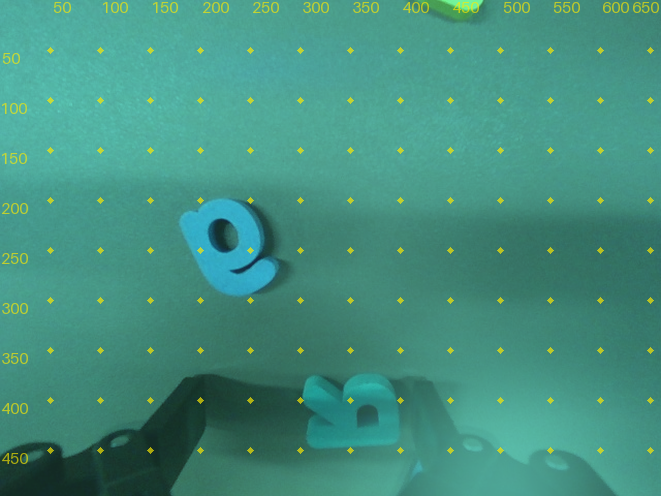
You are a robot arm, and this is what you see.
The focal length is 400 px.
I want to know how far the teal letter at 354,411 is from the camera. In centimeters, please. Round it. 14 cm
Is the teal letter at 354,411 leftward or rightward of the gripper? Right
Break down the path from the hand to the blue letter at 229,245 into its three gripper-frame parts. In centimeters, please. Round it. Left: 2 cm, up: 7 cm and back: 2 cm
